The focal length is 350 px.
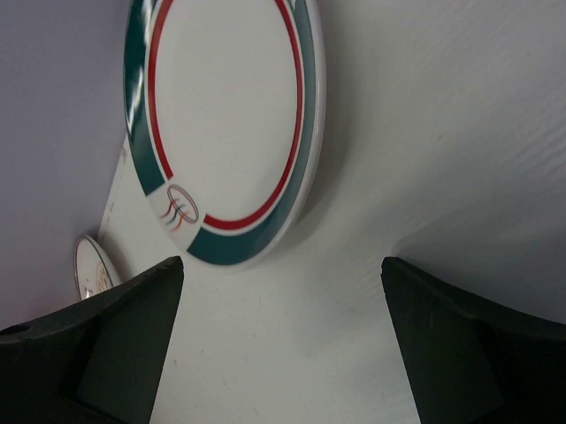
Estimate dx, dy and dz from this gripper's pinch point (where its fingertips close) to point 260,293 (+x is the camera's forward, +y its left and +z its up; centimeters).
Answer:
(7.4, 1.5, -2.7)

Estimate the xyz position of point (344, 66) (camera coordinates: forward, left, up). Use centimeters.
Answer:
(15.5, -2.6, 6.6)

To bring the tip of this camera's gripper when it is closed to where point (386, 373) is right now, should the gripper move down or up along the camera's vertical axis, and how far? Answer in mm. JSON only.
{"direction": "down", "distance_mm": 51}

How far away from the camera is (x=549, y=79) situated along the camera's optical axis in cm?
10.5

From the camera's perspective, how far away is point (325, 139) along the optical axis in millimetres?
168

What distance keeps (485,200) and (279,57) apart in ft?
0.399

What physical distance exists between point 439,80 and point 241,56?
0.118m

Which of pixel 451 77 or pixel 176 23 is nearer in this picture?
pixel 451 77

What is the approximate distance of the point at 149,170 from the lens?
283mm

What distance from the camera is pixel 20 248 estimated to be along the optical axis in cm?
43.0

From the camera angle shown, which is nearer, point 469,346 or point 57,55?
point 469,346

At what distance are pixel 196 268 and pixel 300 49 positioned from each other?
0.607ft

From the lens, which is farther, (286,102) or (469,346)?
(286,102)

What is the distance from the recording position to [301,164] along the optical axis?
0.516ft

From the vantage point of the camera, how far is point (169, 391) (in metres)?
0.360

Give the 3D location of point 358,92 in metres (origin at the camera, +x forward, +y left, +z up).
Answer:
(0.152, -0.031, 0.053)

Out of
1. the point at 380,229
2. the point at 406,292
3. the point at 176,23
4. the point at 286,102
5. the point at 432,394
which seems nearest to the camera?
the point at 432,394

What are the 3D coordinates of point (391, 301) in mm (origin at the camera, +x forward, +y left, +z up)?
(147, -44, -37)

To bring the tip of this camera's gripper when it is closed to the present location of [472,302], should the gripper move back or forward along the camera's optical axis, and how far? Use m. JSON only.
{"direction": "back", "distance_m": 0.055}

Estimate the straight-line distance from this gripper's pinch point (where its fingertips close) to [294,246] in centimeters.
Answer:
4.6

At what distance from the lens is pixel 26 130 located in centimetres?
29.5

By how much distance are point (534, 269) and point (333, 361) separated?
4.29 inches

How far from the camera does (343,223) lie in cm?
16.8

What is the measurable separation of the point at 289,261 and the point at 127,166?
0.786 ft

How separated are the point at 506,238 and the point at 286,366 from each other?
150 mm

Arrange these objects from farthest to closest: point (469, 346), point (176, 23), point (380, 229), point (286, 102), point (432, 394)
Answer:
point (176, 23) > point (286, 102) > point (380, 229) > point (432, 394) > point (469, 346)

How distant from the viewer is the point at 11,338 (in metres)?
0.069
